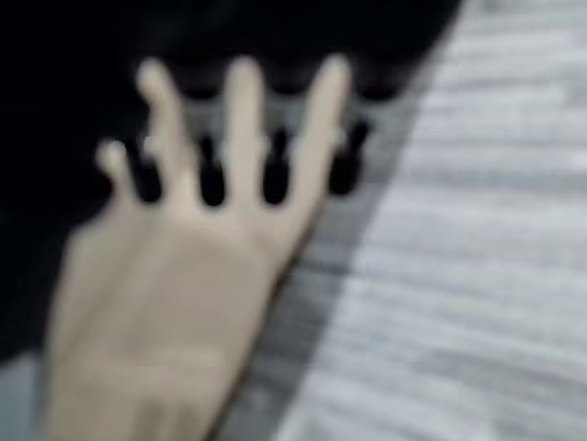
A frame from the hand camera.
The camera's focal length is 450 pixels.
1. Tell me the distance between pixel x=267, y=107 and pixel x=29, y=332. Answer in meters.
approximately 0.083 meters
2. Range to pixel x=267, y=107? Answer in meters.
approximately 0.125 meters
3. i need the depth for pixel x=29, y=332
Answer in meters.
approximately 0.067 meters
4. Report the depth value at pixel x=218, y=22. Answer in meters.
approximately 0.074 meters
5. Based on this photo, what's the distance between pixel x=35, y=375 and pixel x=218, y=22? Answer in meters.
approximately 0.068 meters
6. Distance of pixel x=35, y=375 from the lens? Answer in meters.
approximately 0.076 meters
7. How far is pixel x=5, y=362 to pixel x=359, y=63? Answer in meters.
approximately 0.080 meters
8. Guess how far pixel x=5, y=362 is from the lens. Answer in meters.
approximately 0.065 meters
